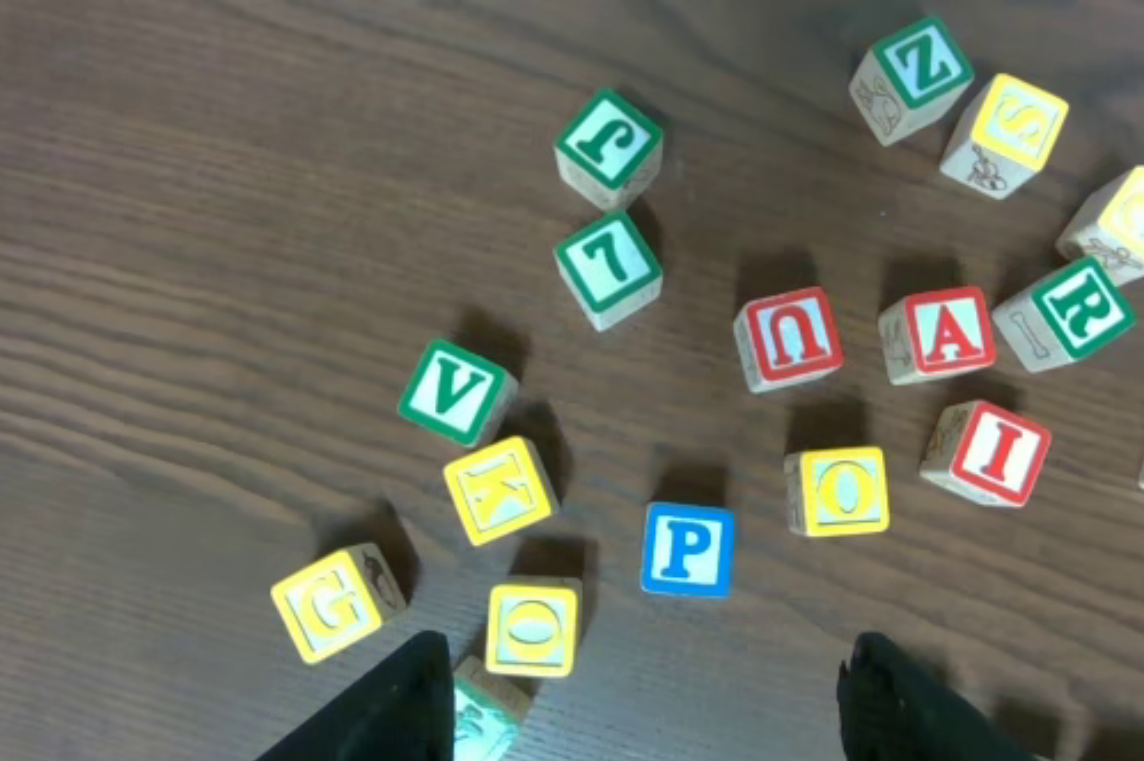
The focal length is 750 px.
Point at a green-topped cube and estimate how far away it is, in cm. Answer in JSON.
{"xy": [608, 267], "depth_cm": 26.6}
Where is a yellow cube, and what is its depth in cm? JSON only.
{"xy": [833, 477], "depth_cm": 26.1}
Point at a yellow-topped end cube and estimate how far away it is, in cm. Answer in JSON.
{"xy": [503, 493], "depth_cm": 25.8}
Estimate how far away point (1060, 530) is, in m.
0.290
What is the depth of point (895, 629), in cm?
28.6
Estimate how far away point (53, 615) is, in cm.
28.1
